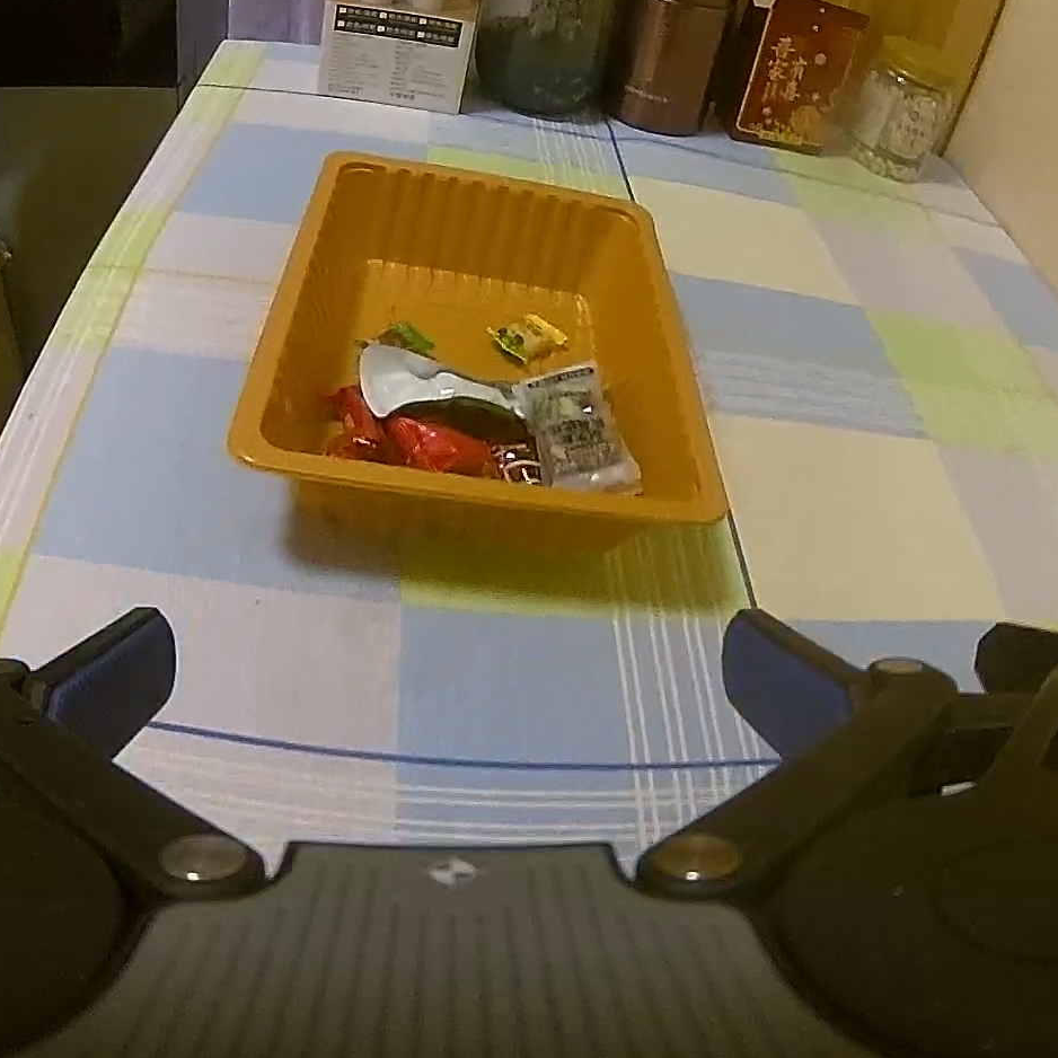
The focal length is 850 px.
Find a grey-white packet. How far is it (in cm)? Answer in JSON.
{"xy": [579, 428], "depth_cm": 41.5}
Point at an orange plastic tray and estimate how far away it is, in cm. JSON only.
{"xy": [473, 209], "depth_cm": 53.4}
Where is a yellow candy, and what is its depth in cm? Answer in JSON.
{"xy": [531, 333], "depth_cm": 51.3}
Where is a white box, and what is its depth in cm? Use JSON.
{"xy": [407, 2], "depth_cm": 66.1}
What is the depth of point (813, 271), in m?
0.637
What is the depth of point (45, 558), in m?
0.356
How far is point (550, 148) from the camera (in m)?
0.718
